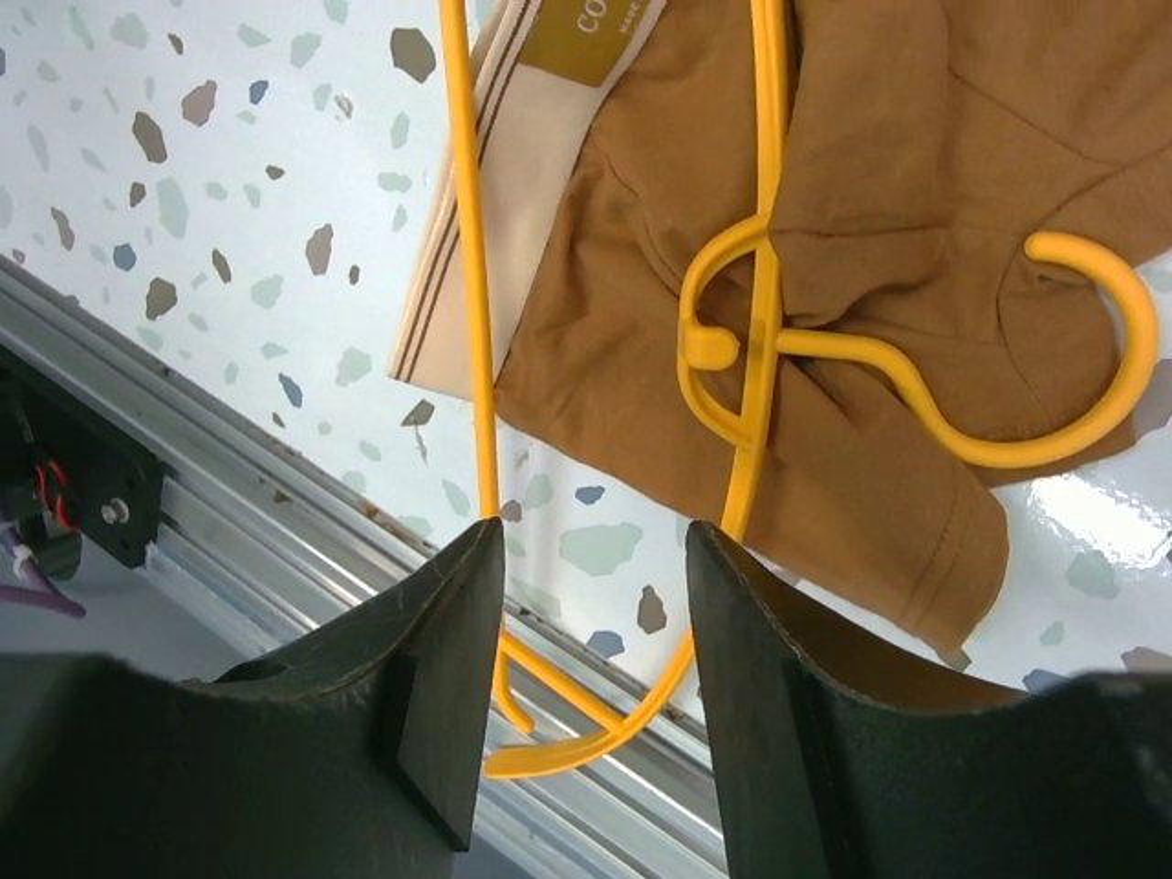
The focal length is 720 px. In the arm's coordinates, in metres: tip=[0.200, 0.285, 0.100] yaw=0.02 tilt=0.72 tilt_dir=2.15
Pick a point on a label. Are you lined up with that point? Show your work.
Label: pixel (579, 37)
Spot straight below the gripper: (712, 438)
Offset right in the image ~ -0.030 m
Offset up in the image ~ 0.109 m
Image right, in the arm's axes = (cos(yaw), sin(yaw)) = (cos(0.02), sin(0.02)) = (1.000, 0.020)
Image up, in the arm's axes = (-sin(yaw), cos(yaw)) = (-0.020, 1.000)
Move = offset right * image right + offset up * image up = -0.030 * (1.000, 0.020) + 0.109 * (-0.020, 1.000) = (-0.032, 0.108) m
Goal = tip + move = (0.200, 0.285) + (-0.032, 0.108) = (0.168, 0.393) m
Length of the move = sqrt((-0.032)**2 + 0.108**2) = 0.113 m
Lined up (within 0.02 m)? 0.113 >= 0.02, so no
